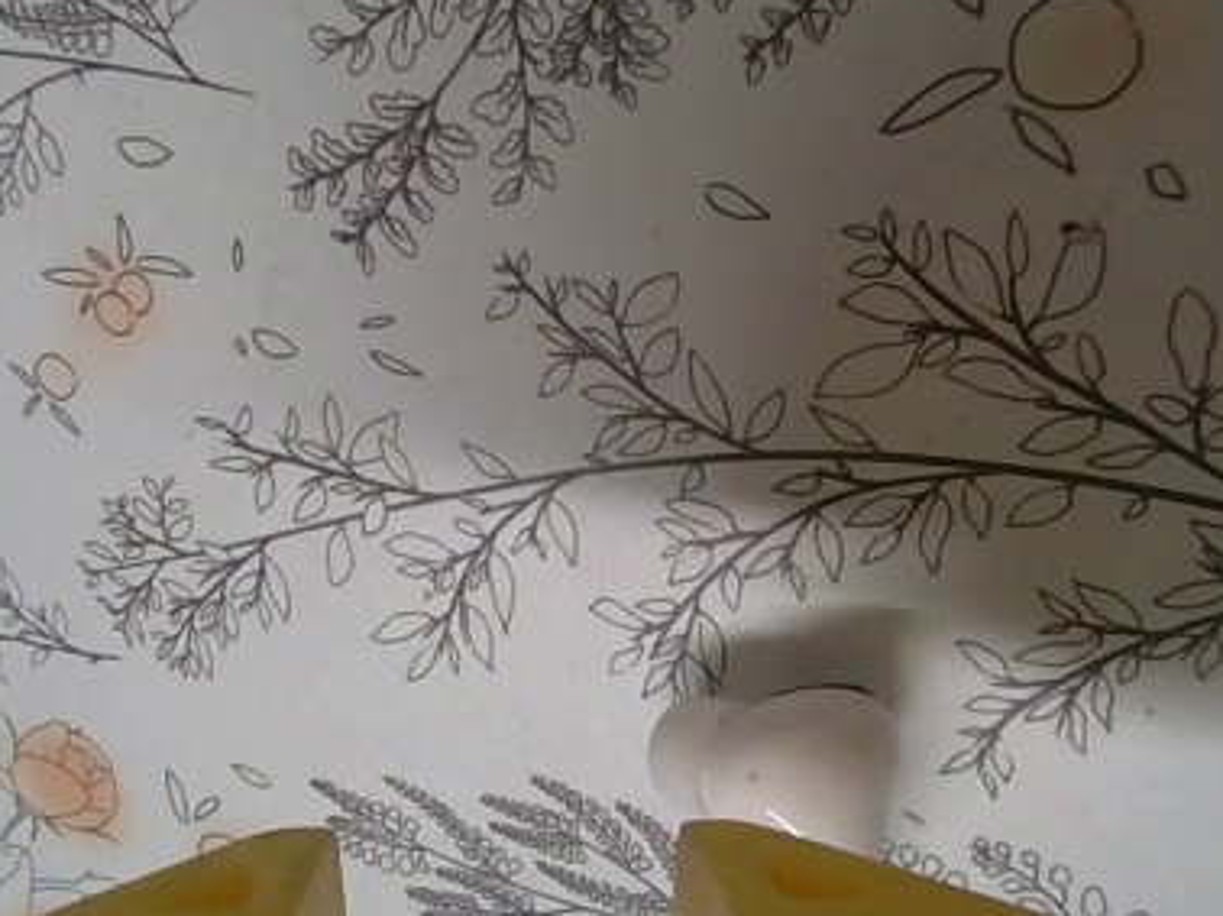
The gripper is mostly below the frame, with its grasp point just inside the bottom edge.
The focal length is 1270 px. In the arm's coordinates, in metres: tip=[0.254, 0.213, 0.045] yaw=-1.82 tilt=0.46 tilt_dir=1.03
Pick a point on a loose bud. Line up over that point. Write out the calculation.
Loose bud: at (778, 752)
Spot straight below the gripper: (657, 664)
Gap right in the image: about 0.015 m
Gap up in the image: about -0.001 m
Image right, in the arm's axes = (cos(yaw), sin(yaw)) = (cos(-1.82), sin(-1.82)) = (-0.247, -0.969)
Image up, in the arm's axes = (-sin(yaw), cos(yaw)) = (0.969, -0.247)
Move = gap right * image right + gap up * image up = 0.015 * (-0.247, -0.969) + (-0.001) * (0.969, -0.247) = (-0.005, -0.014) m
New position = tip + move = (0.254, 0.213) + (-0.005, -0.014) = (0.249, 0.199) m
Length of the move = sqrt((-0.005)^2 + (-0.014)^2) = 0.015 m
Lined up before moving (within 0.02 m)? 0.015 < 0.02, so yes
